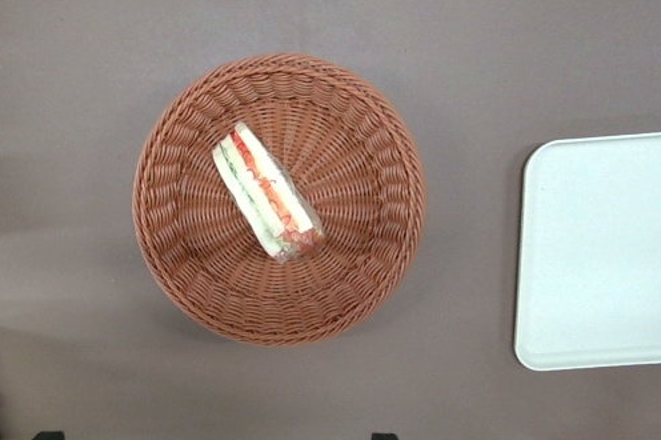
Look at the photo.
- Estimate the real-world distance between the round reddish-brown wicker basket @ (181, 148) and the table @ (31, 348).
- About 30.9 cm apart.
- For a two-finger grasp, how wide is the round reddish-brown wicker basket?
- 29.1 cm, roughly.
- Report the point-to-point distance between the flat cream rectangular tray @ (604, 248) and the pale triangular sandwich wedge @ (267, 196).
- It's about 39.9 cm.
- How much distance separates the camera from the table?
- Maybe 62.7 cm.
